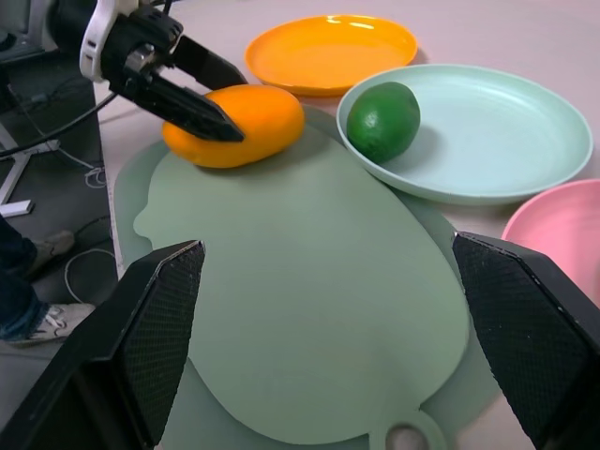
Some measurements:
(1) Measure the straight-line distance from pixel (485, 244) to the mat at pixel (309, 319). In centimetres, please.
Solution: My estimate is 13.9 centimetres.
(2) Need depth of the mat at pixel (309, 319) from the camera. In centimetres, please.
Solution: 21.1 centimetres, roughly.
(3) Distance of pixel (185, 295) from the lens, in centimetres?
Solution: Somewhere near 8.5 centimetres.
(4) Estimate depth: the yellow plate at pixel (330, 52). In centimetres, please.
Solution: About 46.3 centimetres.
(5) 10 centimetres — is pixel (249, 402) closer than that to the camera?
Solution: No.
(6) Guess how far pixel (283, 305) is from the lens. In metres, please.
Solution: Maybe 0.219 metres.
